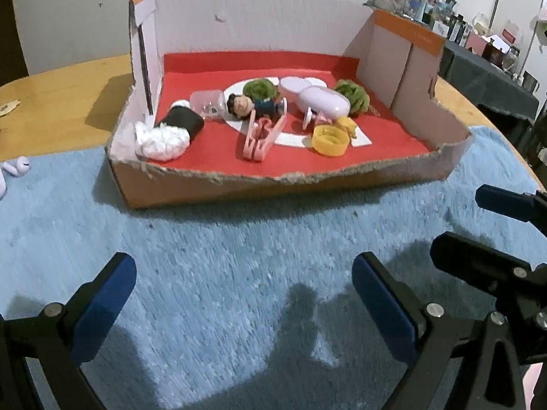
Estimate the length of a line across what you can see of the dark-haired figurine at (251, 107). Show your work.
True size ≈ 5.2 cm
Opposite edges: (227, 105), (286, 110)
Size in the image = sqrt((286 - 227)^2 + (110 - 105)^2) = 59 px
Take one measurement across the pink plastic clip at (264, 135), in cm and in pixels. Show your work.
True size ≈ 2.2 cm
Opposite edges: (247, 132), (276, 138)
Size in the image = sqrt((276 - 247)^2 + (138 - 132)^2) = 30 px
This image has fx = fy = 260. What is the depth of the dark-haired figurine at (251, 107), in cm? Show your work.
Depth = focal length * true size / size in the image = 260 * 5.2 / 59 = 22.9 cm
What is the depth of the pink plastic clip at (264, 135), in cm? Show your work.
Depth = focal length * true size / size in the image = 260 * 2.2 / 30 = 19.1 cm
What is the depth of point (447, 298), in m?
0.121
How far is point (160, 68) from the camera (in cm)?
28.4
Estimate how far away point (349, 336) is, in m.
0.113
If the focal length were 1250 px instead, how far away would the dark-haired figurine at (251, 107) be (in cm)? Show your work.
Depth = focal length * true size / size in the image = 1250 * 5.2 / 59 = 110.2 cm
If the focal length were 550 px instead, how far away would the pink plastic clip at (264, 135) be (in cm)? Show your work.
Depth = focal length * true size / size in the image = 550 * 2.2 / 30 = 40.3 cm
